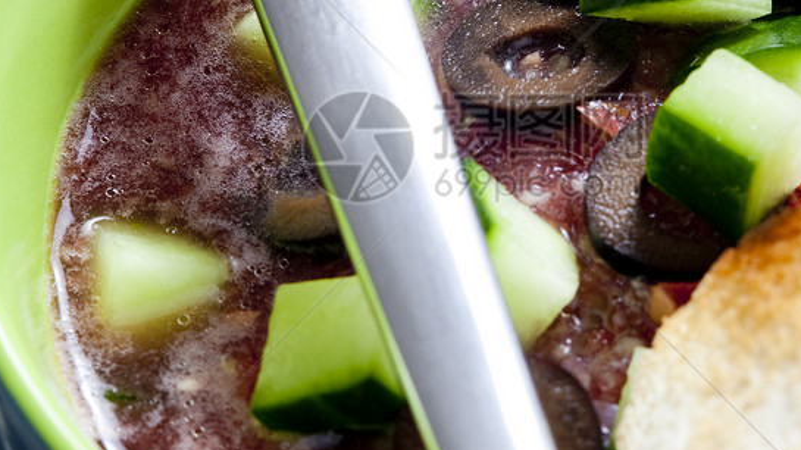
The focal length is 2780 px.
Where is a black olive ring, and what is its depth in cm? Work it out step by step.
Position in the image: (535, 55)
Endpoints: (440, 56), (635, 50)
Apparent size = sqrt((635 - 440)^2 + (56 - 50)^2) = 195 px
True size ≈ 2.1 cm
Distance from the camera = focal length * true size / apparent size = 2780 * 2.1 / 195 = 29.9 cm
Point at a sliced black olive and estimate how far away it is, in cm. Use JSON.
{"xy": [557, 418], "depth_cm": 26.9}
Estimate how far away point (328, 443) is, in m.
0.28
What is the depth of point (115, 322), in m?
0.29
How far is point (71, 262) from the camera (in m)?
0.29
